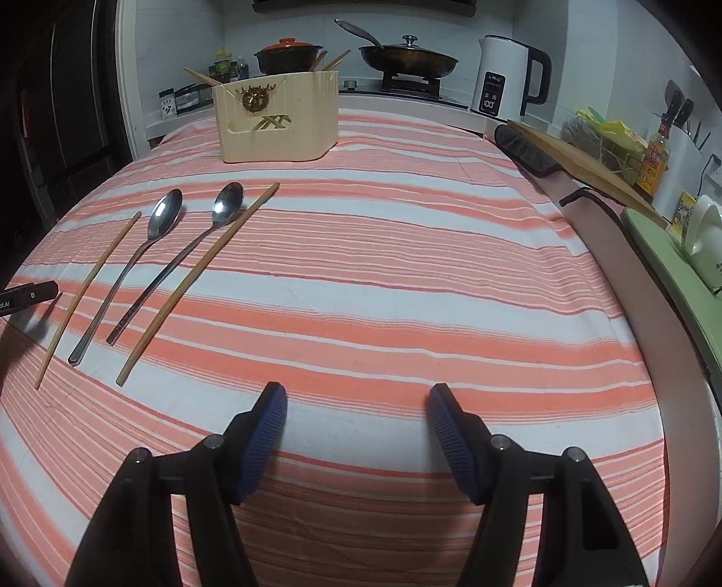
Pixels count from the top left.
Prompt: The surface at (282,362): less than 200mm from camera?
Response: yep

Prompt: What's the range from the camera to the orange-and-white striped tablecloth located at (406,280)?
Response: 179mm

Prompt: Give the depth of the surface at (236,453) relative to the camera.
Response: 71mm

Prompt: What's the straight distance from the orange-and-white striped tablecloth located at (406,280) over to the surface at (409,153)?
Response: 276mm

